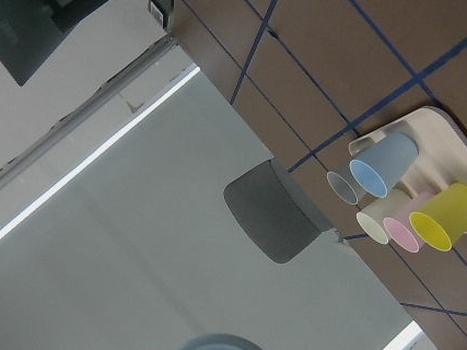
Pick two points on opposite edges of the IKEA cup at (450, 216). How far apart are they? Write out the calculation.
Physical size ≈ 6.4 cm
Endpoints: (431, 200), (466, 229)
Size in pixels = √((466 − 431)² + (229 − 200)²) = 45 px
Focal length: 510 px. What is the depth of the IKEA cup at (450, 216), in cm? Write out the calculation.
Depth = focal length × physical size / size in pixels = 510 × 6.4 / 45 = 72.5 cm
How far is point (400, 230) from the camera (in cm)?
84.8
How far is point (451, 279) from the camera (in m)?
1.032
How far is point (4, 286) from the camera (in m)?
2.198
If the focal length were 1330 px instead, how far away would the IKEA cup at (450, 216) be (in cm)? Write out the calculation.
Depth = focal length × physical size / size in pixels = 1330 × 6.4 / 45 = 189.2 cm
